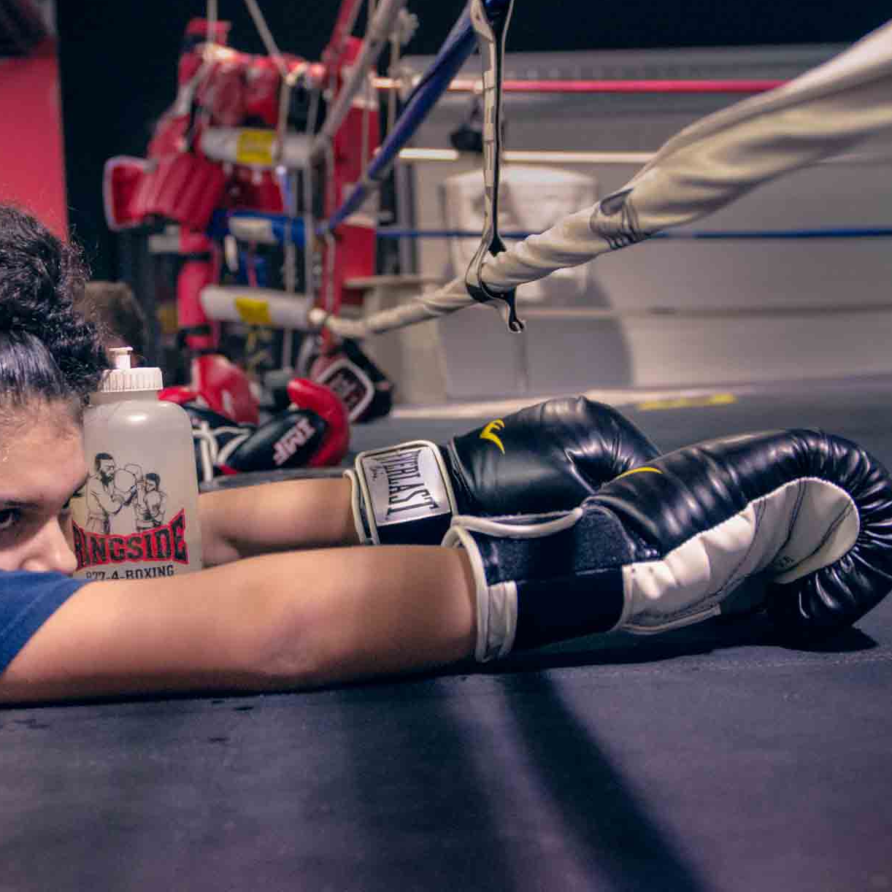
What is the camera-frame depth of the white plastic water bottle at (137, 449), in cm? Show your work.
Edge pixels: (126, 347), (138, 579)
True size across the line of sight ≈ 17.3 cm
Apparent size = √((138 − 126)² + (579 − 347)²) = 232 px
Focal length ≈ 1060 px
Distance = focal length × true size ÷ apparent size = 1060 × 17.3 ÷ 232 = 79.0 cm
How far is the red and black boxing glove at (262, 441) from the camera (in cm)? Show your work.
Edge pixels: (161, 395), (348, 452)
True size across the line of sight ≈ 32.0 cm
Apparent size = √((348 − 161)² + (452 − 395)²) = 195 px
Distance = focal length × true size ÷ apparent size = 1060 × 32.0 ÷ 195 = 173.9 cm
